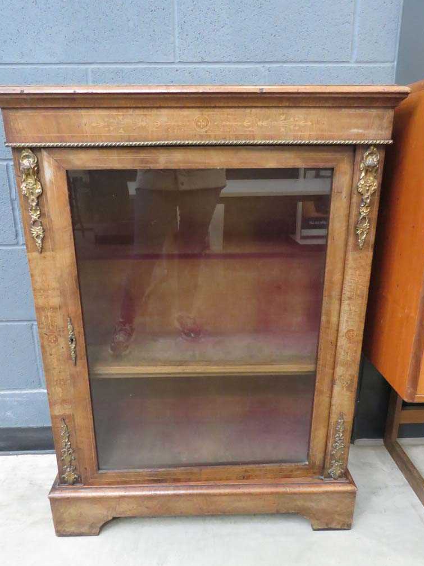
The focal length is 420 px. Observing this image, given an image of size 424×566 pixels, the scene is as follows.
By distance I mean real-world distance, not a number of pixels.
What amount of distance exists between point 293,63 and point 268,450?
982 mm

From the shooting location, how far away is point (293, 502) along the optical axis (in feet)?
3.31

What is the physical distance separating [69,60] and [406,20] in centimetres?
85

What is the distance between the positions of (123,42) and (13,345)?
0.90m

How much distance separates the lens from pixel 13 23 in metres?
1.05

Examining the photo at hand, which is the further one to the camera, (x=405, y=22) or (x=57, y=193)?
(x=405, y=22)

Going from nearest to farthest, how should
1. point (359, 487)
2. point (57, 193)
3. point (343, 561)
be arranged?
point (57, 193), point (343, 561), point (359, 487)

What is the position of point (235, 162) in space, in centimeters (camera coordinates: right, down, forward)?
(4, -23, 82)

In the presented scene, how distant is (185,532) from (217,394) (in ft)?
1.16

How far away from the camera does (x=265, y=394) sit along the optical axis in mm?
1043

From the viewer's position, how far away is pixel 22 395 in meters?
1.29

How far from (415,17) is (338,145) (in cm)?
55

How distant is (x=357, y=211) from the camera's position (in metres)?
0.83

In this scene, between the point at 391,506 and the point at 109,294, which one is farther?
the point at 391,506

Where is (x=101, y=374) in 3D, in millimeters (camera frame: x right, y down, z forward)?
(-257, 211, 961)

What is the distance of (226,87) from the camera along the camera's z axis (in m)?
0.75

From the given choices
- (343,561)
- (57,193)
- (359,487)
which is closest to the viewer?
(57,193)

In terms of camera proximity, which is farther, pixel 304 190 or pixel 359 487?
pixel 359 487

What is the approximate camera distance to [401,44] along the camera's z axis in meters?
1.09

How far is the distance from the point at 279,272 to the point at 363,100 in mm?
375

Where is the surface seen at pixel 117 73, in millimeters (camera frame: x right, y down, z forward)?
(-243, -535, 1089)

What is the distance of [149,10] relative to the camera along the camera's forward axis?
105cm

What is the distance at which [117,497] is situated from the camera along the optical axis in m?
0.99
